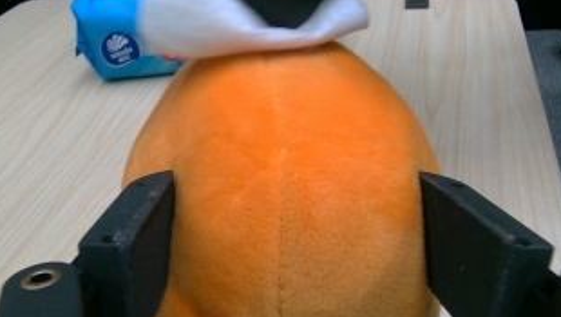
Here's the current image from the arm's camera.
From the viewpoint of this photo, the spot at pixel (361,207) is 8 cm away.
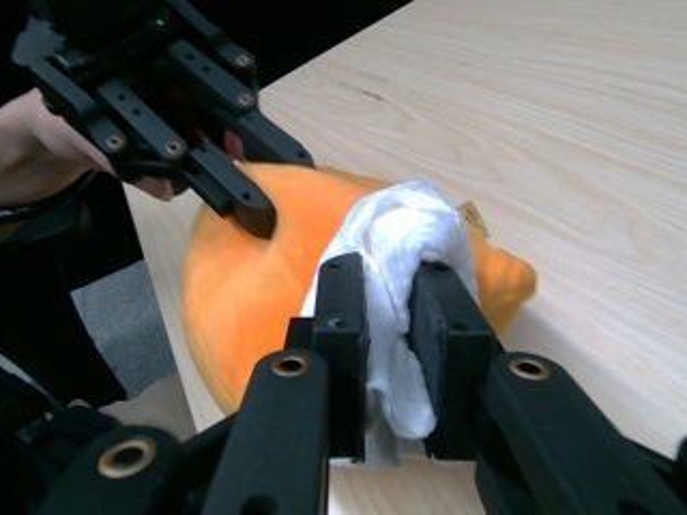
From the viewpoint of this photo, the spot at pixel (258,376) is 7 cm away.
